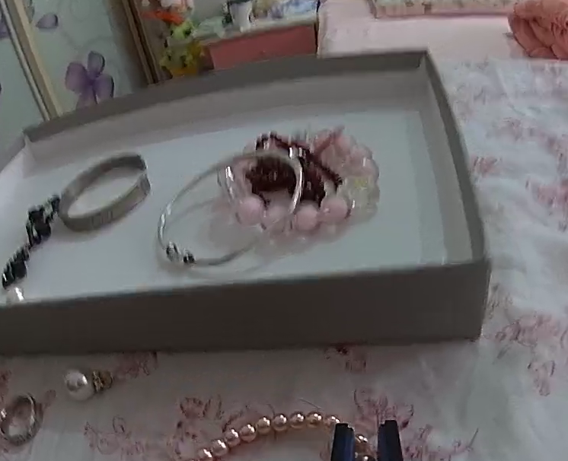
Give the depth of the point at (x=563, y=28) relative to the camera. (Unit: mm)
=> 868
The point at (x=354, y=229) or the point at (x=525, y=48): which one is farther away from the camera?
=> point at (x=525, y=48)
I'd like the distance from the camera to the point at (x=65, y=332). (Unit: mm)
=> 167
